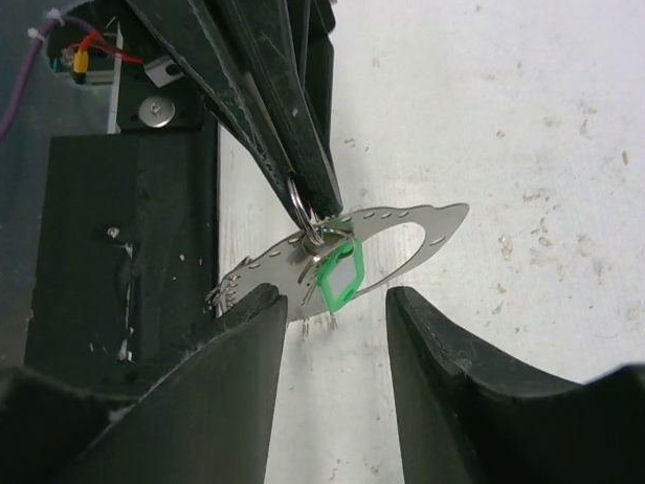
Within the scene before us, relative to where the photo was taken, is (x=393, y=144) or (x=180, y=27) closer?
(x=180, y=27)

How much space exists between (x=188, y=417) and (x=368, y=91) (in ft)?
1.216

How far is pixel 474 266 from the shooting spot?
35.1cm

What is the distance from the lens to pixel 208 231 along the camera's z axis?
0.362 metres

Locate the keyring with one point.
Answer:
(342,275)

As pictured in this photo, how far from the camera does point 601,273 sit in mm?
349

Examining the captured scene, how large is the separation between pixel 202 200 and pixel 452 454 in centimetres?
32.1

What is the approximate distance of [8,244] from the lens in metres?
0.359

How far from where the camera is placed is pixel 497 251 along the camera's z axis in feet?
1.164

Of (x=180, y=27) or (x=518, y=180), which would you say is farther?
(x=518, y=180)

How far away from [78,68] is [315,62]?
1.026 ft

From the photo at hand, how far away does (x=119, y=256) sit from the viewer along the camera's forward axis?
0.354 meters

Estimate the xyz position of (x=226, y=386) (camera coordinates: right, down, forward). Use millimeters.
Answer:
(-19, 28, 91)

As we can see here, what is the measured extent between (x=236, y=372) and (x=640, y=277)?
1.209 feet

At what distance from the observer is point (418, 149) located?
38.2 centimetres

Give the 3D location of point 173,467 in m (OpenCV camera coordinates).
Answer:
(-0.021, 0.031, 0.064)

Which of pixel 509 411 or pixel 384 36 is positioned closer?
pixel 509 411

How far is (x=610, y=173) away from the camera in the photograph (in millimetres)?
374
